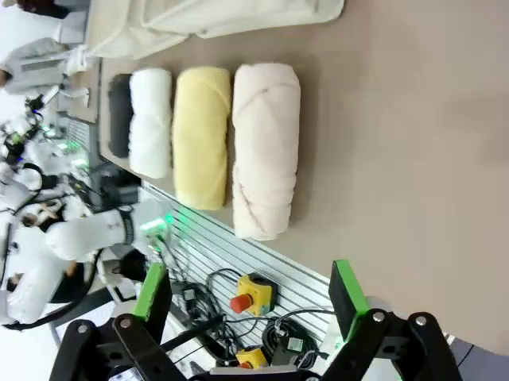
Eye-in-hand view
Prompt: Tell me how long the yellow towel at x=203, y=91 is, end to end. I need it in inches. Roughly is fine. Leave out the unit.
Response: 8

Prompt: teleop here, will the pale pink towel at x=266, y=89 fit between the pads at 6.7 inches open? Reply YES or NO.
Response: YES.

Prompt: Guess the length of the pale pink towel at x=266, y=89. I need it in inches. Roughly is fine. Leave out the unit.
Response: 8

Prompt: the yellow towel at x=203, y=91, width
I need it in inches. Roughly is fine. Leave out the unit.
Response: 3

